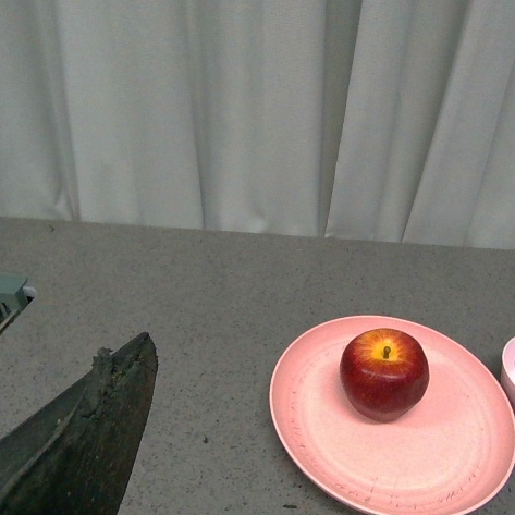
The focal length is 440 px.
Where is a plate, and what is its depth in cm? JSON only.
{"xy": [431, 465], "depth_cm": 37.4}
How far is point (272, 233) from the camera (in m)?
0.716
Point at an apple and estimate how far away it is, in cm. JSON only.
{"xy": [383, 367], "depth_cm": 37.5}
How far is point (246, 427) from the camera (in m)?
0.400
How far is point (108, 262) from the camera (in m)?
0.620
